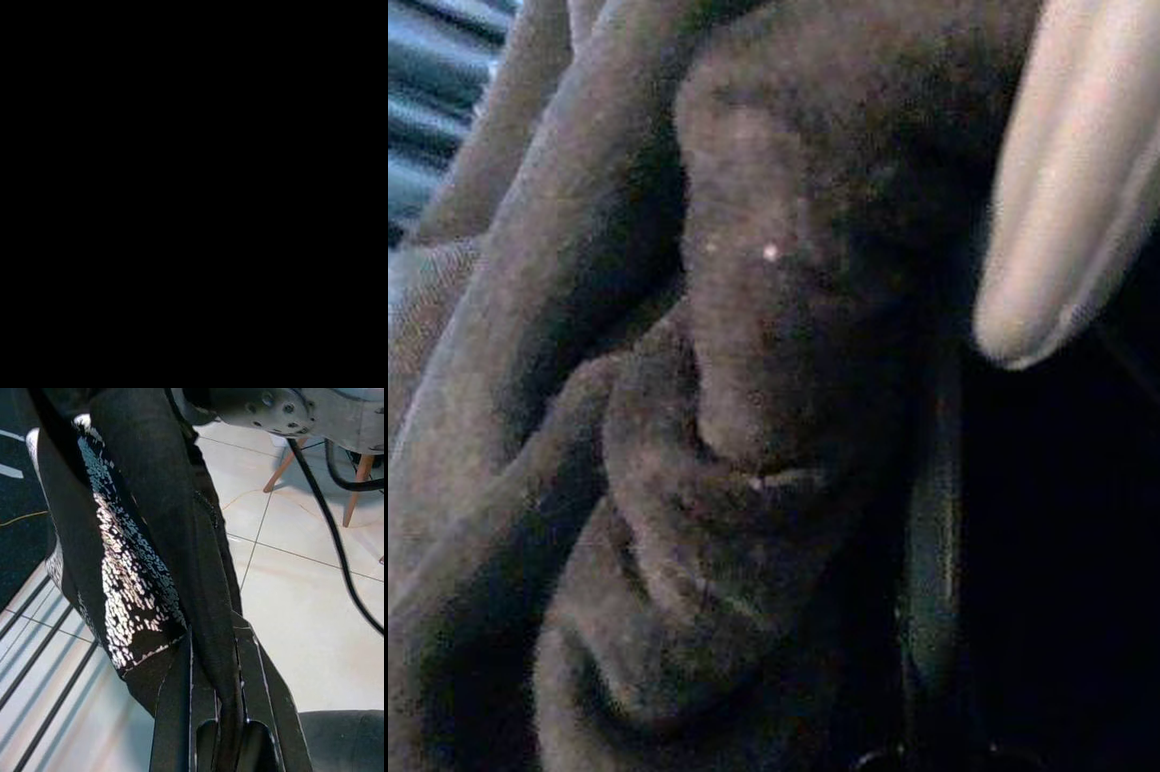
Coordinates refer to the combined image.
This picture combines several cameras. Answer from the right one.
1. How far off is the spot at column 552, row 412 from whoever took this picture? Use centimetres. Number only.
8
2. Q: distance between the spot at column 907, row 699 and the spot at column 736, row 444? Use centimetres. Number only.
3
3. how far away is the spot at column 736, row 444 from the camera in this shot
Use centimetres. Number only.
7
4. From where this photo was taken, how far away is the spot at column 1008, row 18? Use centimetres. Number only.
5
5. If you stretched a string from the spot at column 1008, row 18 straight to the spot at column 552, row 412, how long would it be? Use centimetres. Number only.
5
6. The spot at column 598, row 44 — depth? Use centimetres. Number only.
7
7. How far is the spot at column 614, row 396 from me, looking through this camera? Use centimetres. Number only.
6
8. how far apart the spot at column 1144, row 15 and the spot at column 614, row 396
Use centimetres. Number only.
4
